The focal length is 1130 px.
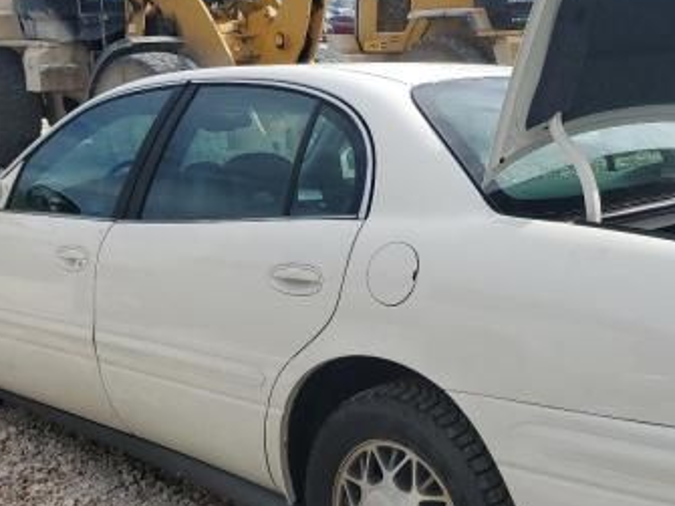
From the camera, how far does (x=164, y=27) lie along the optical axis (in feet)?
35.9

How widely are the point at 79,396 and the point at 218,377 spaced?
0.89 m

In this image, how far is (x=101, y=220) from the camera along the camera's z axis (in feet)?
12.5

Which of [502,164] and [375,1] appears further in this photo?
[375,1]

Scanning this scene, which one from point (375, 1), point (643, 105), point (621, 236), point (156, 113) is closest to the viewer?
point (621, 236)

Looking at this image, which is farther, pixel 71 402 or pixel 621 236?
pixel 71 402

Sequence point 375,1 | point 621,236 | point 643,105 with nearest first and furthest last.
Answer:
point 621,236 < point 643,105 < point 375,1

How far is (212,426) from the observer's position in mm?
3361

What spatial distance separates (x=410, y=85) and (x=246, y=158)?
57 cm

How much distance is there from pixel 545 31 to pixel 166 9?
28.2ft

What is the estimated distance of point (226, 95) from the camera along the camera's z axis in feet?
11.9

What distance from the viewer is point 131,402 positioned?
145 inches

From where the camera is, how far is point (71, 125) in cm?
426

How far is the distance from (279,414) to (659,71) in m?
1.42

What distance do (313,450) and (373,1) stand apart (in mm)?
11702

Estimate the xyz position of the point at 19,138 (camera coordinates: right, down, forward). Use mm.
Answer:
(-3317, -1203, 12270)

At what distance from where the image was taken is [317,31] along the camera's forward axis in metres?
11.3

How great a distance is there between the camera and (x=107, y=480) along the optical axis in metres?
4.16

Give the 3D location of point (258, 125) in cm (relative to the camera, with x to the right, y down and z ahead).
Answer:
(-23, -38, 345)

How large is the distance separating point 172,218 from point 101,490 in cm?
112

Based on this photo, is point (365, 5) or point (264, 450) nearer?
point (264, 450)

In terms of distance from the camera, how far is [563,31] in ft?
8.92

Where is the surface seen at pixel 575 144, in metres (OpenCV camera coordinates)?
(0.63, -0.29, 2.94)
